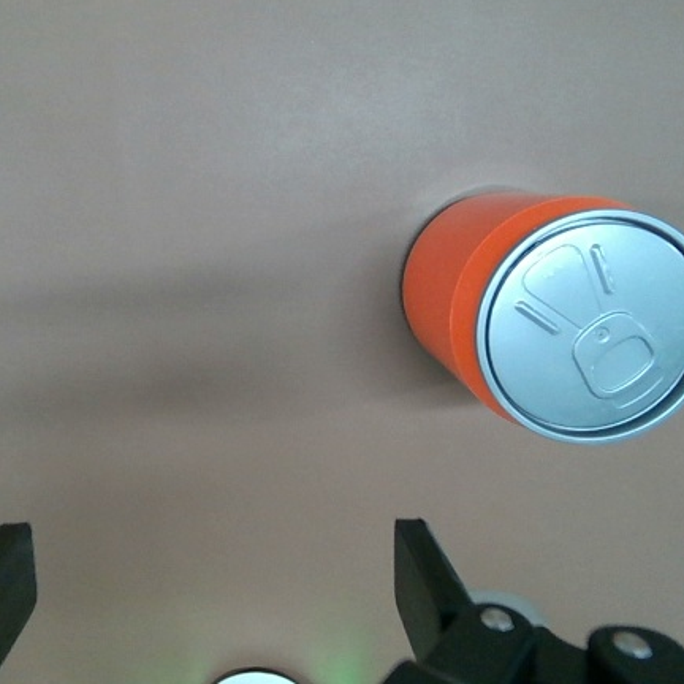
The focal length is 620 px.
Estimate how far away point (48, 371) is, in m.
0.649
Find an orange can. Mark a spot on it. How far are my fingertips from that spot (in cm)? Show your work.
Where the fingertips would meet: at (215, 529), depth ≈ 16.4 cm
Orange can: at (570, 307), depth ≈ 41.3 cm
Forward = object depth − fingertip depth = 41.3 − 16.4 = 24.9 cm
Right of the fingertips ≈ 22.4 cm
Down from the fingertips ≈ -5.9 cm
Straight-line distance = √(forward² + right² + down²) = √(24.9² + 22.4² + (-5.9)²) = 34.0 cm
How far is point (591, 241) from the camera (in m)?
0.404
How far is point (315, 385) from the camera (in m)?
0.641
